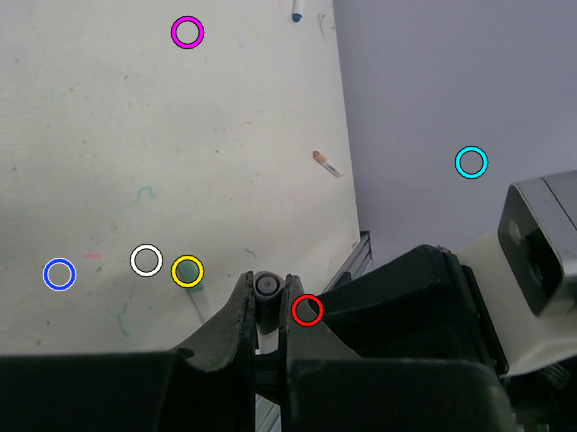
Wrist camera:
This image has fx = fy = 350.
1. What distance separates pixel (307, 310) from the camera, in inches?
4.0 inches
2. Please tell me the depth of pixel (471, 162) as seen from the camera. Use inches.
28.0 inches
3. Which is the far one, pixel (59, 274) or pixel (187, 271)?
pixel (187, 271)
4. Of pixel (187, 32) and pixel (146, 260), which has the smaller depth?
pixel (146, 260)
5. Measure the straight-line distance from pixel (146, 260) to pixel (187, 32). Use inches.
7.9 inches
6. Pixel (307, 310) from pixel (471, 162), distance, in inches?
28.4 inches
